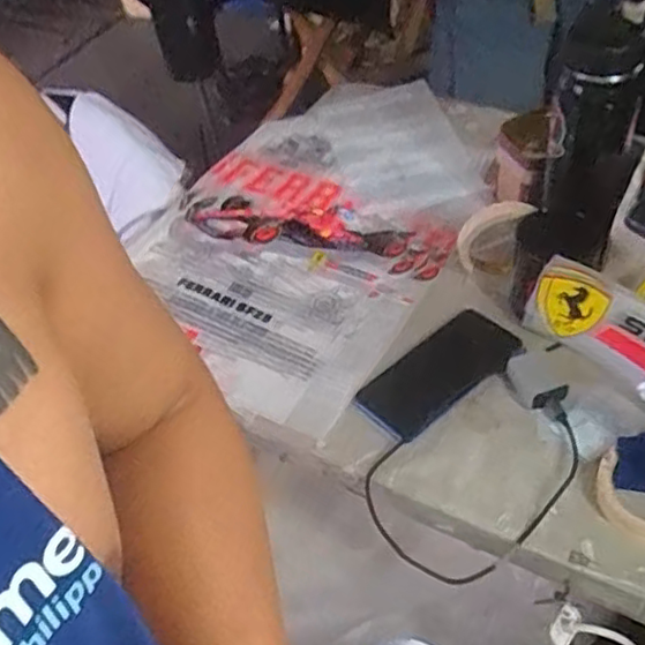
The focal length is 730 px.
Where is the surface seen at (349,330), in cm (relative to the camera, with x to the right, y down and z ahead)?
(3.0, 0.9, 81.4)

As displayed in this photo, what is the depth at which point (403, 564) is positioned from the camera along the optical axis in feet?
3.29

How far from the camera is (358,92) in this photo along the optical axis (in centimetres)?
120.7

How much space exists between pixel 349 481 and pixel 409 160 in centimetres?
49.9

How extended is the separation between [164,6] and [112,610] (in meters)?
1.14

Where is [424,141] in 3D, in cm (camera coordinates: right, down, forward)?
(14.7, -26.2, 105.3)

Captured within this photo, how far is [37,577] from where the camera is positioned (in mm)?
214

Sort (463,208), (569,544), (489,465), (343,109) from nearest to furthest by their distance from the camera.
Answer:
(569,544), (489,465), (463,208), (343,109)

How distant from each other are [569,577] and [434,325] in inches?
12.21

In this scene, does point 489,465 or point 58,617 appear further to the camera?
point 489,465

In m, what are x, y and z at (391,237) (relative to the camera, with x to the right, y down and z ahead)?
(0.087, -0.107, 0.917)

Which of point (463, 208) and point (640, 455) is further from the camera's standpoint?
point (463, 208)

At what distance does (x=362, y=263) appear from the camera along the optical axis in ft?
2.88

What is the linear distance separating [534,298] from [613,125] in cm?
18.6

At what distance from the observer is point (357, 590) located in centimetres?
102.2

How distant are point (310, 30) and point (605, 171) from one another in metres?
1.64

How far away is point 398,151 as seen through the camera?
1033mm

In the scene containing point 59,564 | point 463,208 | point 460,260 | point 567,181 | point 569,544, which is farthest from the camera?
point 463,208

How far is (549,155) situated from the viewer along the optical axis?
0.77 metres

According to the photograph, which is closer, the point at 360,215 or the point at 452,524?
the point at 452,524

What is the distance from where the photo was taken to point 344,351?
0.80m

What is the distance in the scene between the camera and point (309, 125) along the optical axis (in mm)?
1109

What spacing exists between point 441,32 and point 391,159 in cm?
53.1
